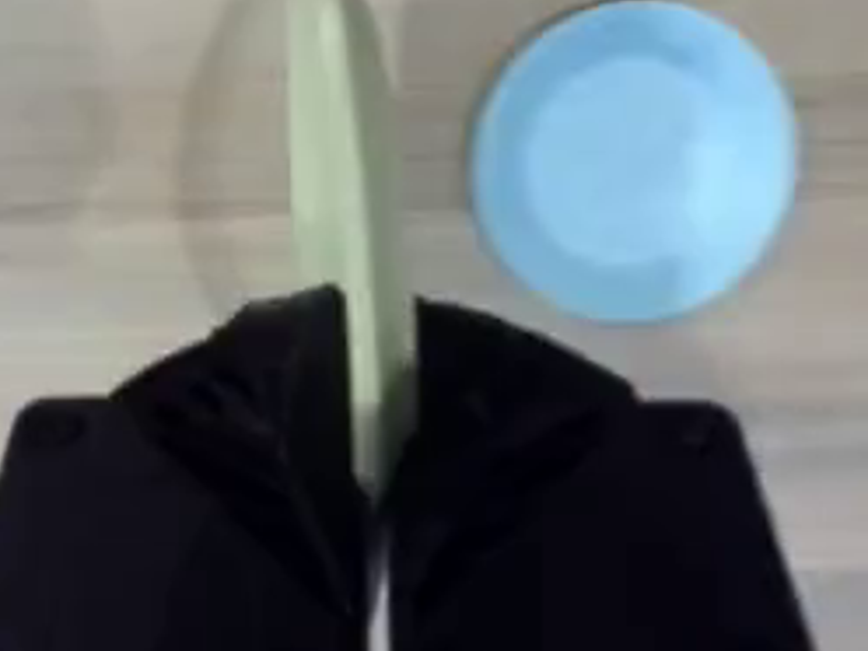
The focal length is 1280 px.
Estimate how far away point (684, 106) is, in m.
0.454
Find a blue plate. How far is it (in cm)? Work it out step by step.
Position in the image: (638, 124)
Edges: (518, 277), (749, 47)
Apparent size = √((749 - 518)² + (277 - 47)²) = 326 px
Real size ≈ 11.4 cm
Depth = focal length · real size / apparent size = 1280 · 11.4 / 326 = 44.8 cm
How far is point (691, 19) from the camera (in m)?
0.447
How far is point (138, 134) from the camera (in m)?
0.449
